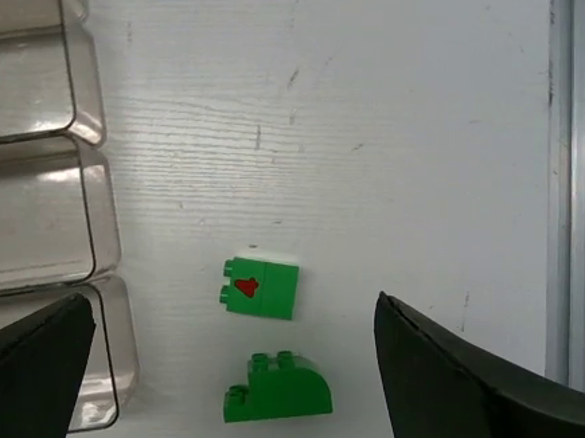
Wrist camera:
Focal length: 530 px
How far is the surface at [81, 106] located from the surface at [366, 296]? A rough figure will do.
=> Estimated: 22 centimeters.
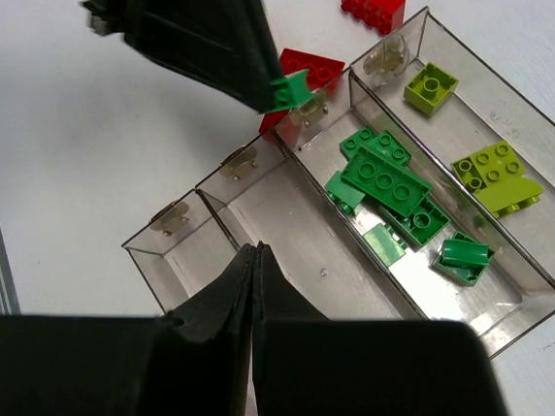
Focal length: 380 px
How far is the surface at [328, 314] located from the surface at [455, 117]? A rough figure will do.
=> Estimated: 21 centimeters.
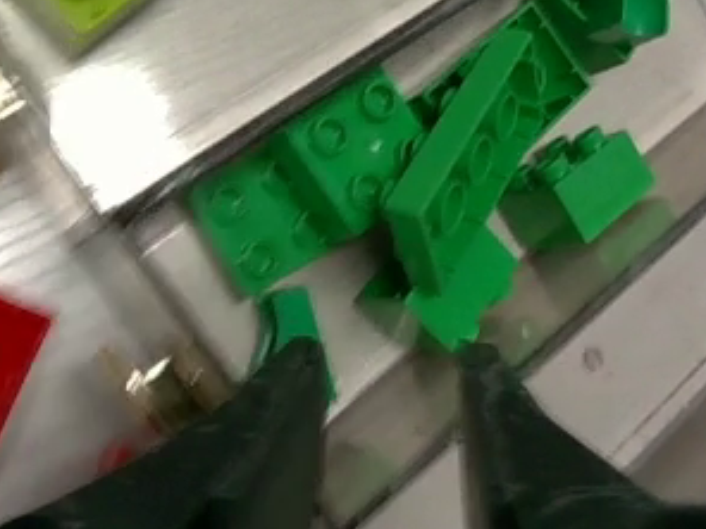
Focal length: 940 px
How far is the surface at [442, 98] located from the surface at [261, 218]? A rough figure will do.
=> Estimated: 6 centimeters.
